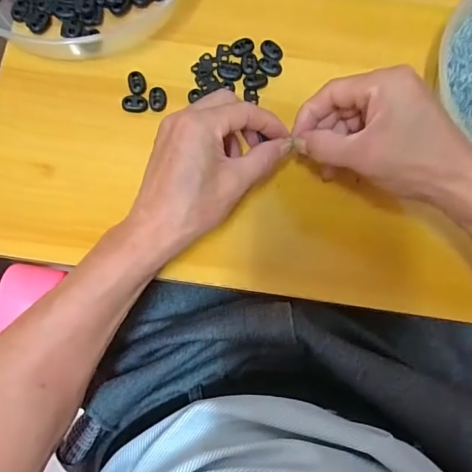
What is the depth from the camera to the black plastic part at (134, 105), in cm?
37.7
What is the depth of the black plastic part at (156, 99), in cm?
37.8
